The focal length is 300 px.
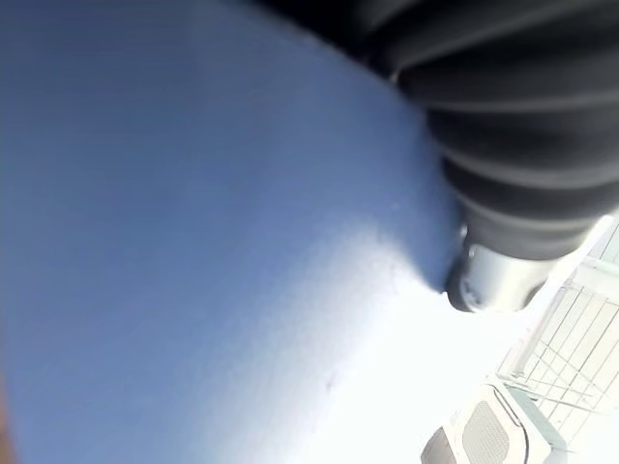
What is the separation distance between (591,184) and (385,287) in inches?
1.99

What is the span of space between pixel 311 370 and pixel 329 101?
7.2cm

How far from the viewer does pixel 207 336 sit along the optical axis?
0.067 meters

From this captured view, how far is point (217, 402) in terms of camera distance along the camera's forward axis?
0.252 ft

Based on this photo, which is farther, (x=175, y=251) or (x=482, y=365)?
(x=482, y=365)

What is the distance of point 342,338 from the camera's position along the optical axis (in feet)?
0.297

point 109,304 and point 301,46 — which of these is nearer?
point 301,46

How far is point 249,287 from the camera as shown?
6.7cm

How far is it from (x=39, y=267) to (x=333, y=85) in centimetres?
6.7

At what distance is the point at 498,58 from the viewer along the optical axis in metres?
0.044

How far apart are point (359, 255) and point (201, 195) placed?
4.1 centimetres

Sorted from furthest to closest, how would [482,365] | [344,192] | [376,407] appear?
[482,365]
[376,407]
[344,192]

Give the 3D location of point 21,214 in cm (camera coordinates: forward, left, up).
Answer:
(3.6, 3.6, 0.4)

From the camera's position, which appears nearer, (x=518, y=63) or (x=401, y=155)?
(x=518, y=63)

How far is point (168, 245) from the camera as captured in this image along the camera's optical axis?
0.079 metres

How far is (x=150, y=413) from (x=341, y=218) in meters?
0.061

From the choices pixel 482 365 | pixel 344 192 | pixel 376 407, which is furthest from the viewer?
pixel 482 365

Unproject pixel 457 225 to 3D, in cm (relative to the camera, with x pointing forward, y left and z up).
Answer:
(8.9, -4.1, 0.7)

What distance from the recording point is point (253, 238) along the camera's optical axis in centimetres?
6.0

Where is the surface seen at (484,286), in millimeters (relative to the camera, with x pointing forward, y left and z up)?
(91, -50, -11)

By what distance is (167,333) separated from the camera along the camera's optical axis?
0.281ft

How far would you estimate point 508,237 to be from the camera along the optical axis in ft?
0.243
